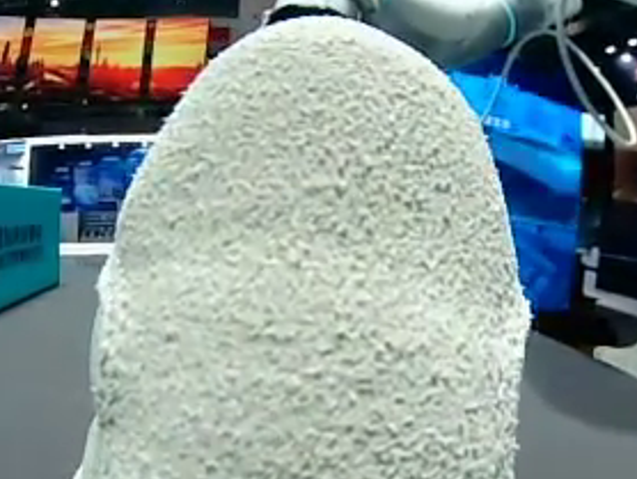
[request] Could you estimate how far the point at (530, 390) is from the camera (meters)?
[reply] approximately 0.318 meters
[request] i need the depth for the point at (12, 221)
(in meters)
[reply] approximately 0.473 meters
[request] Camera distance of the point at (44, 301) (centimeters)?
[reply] approximately 52.4 centimeters
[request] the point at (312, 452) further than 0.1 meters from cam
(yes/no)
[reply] no
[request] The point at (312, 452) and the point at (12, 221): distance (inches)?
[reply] approximately 21.5 inches
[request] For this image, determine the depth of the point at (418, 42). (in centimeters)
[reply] approximately 49.3 centimeters
